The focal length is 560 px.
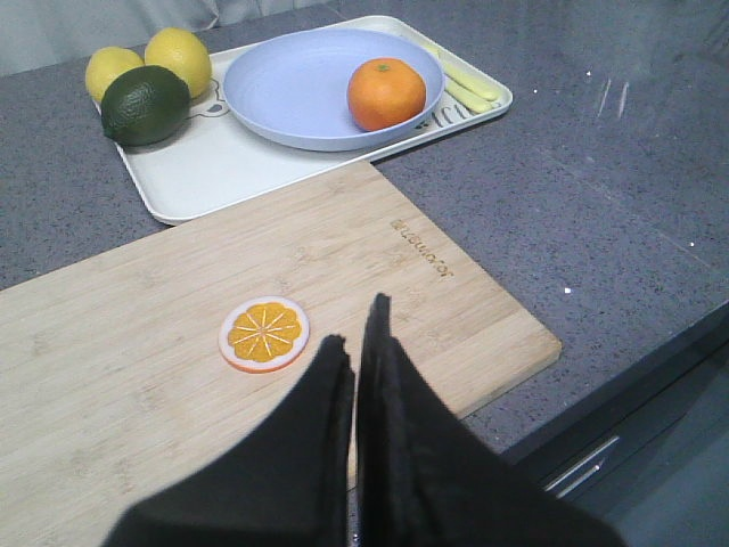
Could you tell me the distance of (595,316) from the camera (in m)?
0.38

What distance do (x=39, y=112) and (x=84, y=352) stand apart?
0.35m

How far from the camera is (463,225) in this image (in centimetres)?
44.9

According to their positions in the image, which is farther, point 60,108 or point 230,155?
point 60,108

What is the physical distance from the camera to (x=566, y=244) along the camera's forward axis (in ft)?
1.41

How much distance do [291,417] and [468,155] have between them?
0.46 m

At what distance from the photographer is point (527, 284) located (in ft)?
1.32

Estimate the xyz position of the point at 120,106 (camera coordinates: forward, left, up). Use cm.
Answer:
(49.2, 21.4, 12.4)

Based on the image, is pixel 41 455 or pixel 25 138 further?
pixel 25 138

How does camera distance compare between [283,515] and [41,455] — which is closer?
[283,515]

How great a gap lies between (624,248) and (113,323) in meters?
0.37

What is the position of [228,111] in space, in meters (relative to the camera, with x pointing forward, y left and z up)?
(0.579, 0.141, 0.142)

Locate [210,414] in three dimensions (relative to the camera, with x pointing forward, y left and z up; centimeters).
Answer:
(32.1, 8.9, -9.5)

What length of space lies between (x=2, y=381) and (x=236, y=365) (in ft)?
0.45

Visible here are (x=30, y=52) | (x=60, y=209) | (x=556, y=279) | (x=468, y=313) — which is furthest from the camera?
(x=30, y=52)

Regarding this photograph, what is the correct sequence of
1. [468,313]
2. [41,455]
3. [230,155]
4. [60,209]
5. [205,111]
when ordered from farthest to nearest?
1. [205,111]
2. [230,155]
3. [60,209]
4. [468,313]
5. [41,455]

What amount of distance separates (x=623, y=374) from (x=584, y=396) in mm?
35

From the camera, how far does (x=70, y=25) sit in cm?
64.7

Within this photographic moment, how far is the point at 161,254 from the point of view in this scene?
1.351 ft

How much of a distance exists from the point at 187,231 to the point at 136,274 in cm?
5.1

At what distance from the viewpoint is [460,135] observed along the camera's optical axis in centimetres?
54.1

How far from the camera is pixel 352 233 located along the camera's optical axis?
16.94 inches

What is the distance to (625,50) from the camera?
0.66 m
